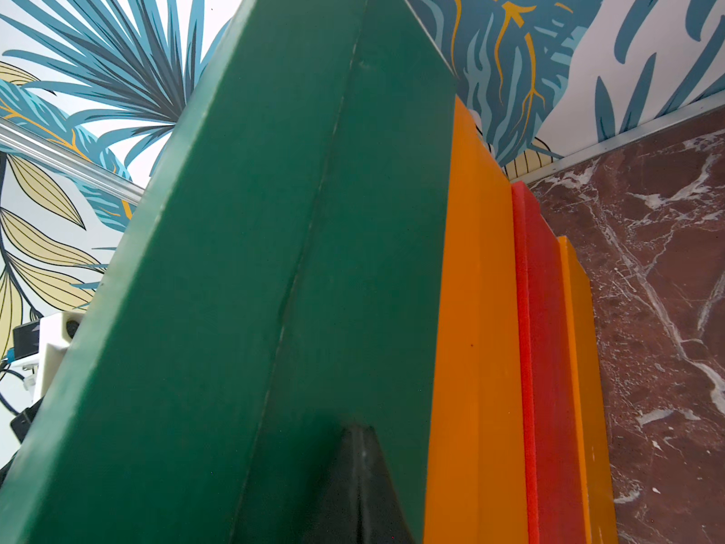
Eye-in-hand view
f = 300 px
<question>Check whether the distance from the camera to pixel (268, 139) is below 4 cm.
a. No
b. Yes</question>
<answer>a. No</answer>
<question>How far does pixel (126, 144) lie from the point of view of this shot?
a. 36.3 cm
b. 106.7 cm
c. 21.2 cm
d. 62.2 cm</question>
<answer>d. 62.2 cm</answer>
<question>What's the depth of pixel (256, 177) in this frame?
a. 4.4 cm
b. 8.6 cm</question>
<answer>b. 8.6 cm</answer>
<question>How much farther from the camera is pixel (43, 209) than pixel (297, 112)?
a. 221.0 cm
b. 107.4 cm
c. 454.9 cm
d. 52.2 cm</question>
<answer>d. 52.2 cm</answer>
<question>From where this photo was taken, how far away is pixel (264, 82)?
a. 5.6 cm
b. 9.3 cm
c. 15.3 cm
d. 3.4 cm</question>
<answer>b. 9.3 cm</answer>
